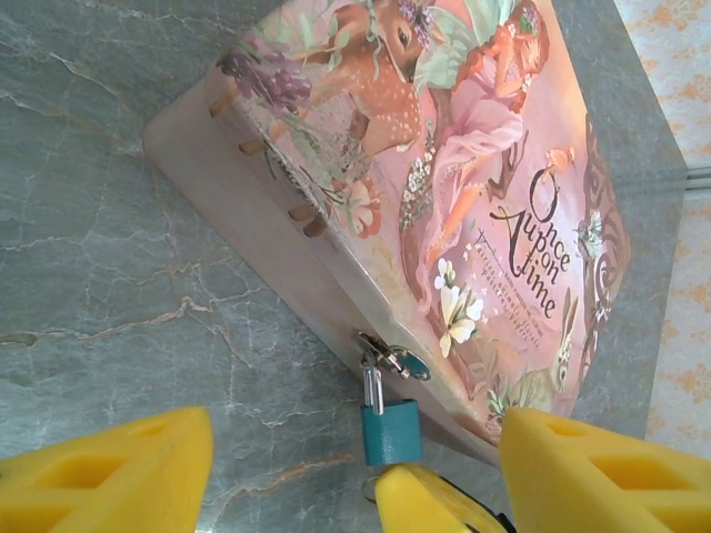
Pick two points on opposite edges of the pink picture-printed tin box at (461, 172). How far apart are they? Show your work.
True size ≈ 18.8 cm
Endpoints: (305, 320), (572, 68)
Size in pixels = √((572 − 305)² + (320 − 68)²) = 367 px
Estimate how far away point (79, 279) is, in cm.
16.3
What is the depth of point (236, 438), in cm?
20.5
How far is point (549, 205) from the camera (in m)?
0.217
